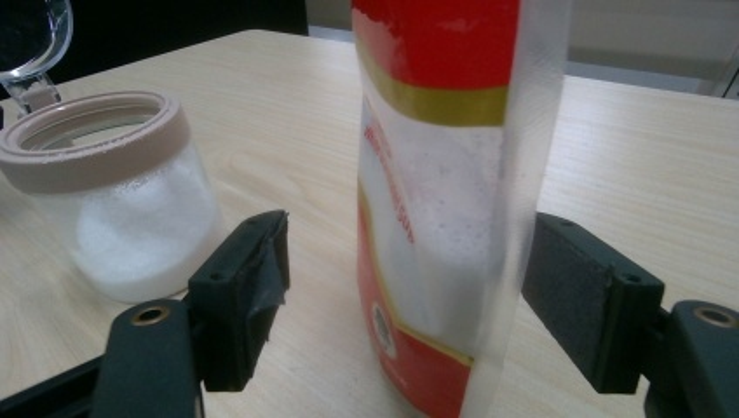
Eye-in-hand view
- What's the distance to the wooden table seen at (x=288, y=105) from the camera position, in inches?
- Around 16.3 inches.
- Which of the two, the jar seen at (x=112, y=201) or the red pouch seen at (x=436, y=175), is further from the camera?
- That's the jar.
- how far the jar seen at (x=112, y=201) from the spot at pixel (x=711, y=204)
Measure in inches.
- Close to 13.5 inches.
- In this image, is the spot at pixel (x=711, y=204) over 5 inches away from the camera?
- Yes
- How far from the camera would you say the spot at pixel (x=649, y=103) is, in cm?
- Depth: 36.3 centimeters.
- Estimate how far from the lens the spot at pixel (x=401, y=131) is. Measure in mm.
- I'd say 79 millimeters.
